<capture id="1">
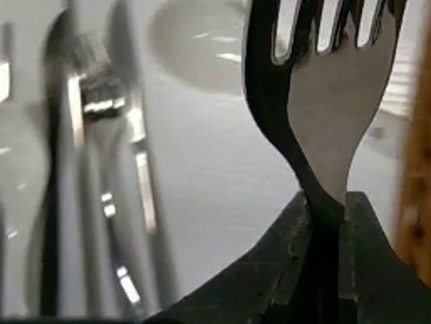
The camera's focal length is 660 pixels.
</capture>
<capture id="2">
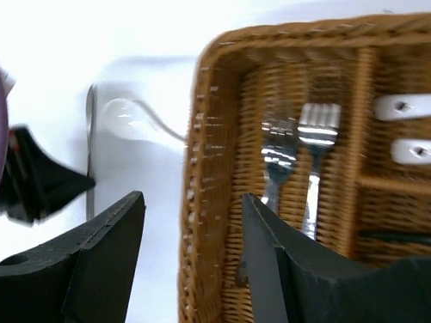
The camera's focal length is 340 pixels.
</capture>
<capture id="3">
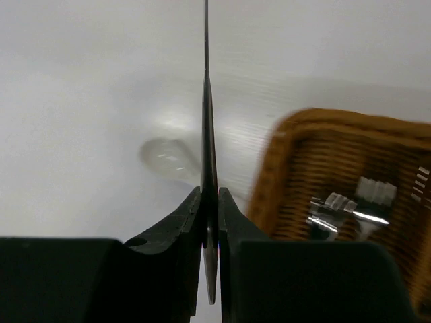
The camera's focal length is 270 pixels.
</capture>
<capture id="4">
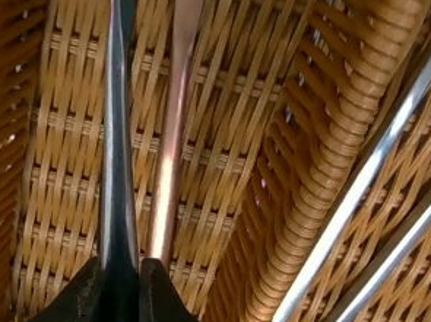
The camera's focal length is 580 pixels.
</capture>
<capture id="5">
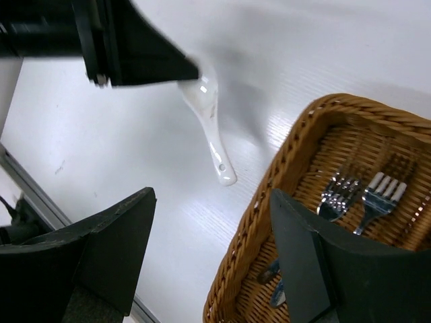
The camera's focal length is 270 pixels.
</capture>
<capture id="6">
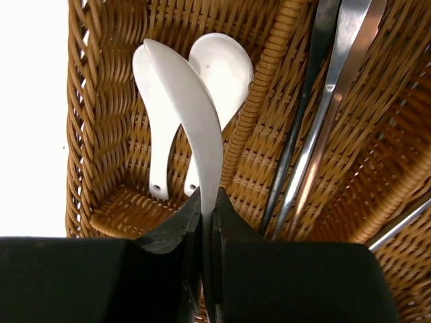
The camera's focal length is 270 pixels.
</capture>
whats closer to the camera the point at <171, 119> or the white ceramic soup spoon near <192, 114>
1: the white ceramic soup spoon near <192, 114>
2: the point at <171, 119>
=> 1
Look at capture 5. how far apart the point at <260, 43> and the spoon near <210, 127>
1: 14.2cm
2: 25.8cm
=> 1
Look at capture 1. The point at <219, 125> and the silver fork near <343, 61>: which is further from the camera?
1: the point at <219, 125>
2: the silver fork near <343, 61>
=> 1
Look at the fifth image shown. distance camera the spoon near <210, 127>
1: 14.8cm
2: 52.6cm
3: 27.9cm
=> 3
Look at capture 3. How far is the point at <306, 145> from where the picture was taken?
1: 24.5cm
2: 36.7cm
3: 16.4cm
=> 1
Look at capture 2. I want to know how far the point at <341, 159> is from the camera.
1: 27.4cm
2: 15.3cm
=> 1
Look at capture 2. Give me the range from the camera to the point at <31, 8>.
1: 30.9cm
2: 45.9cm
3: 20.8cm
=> 2
